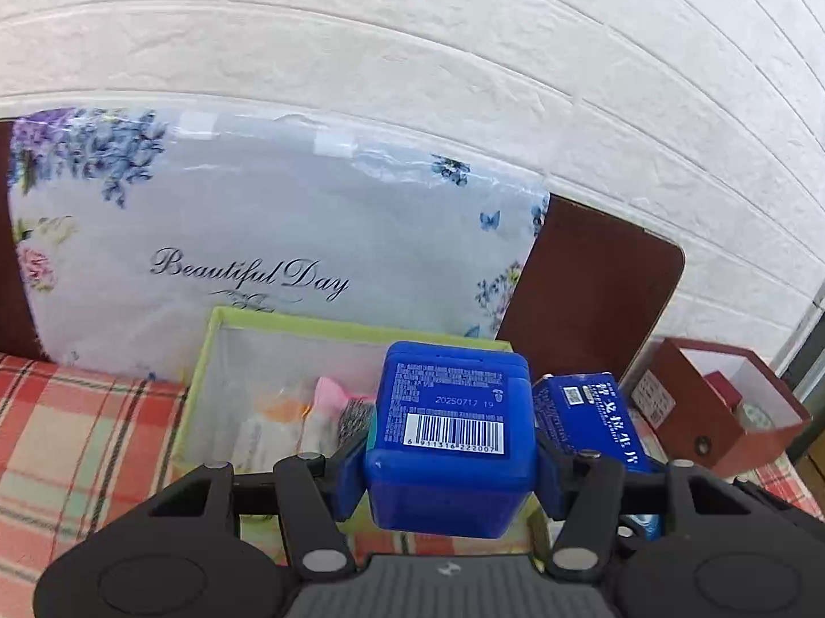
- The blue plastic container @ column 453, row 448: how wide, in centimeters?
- Just about 4.8cm.
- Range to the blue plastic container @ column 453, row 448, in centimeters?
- The depth is 11.5cm.
